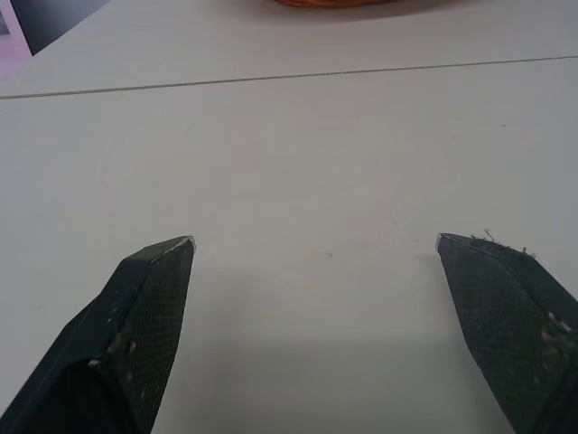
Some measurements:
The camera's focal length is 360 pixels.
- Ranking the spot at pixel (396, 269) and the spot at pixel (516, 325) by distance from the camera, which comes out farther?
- The spot at pixel (396, 269) is more distant.
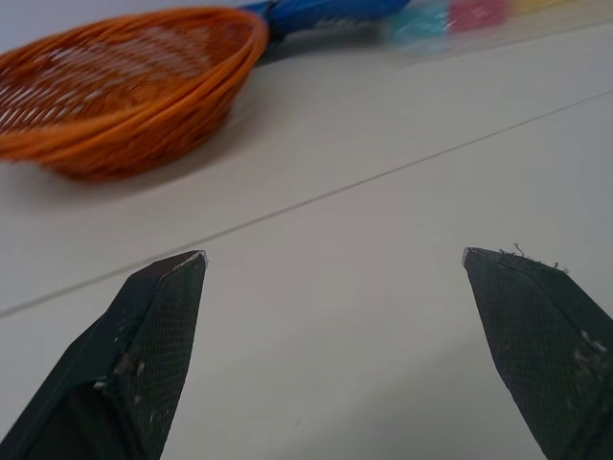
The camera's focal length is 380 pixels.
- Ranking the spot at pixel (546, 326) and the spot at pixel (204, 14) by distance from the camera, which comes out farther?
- The spot at pixel (204, 14) is more distant.
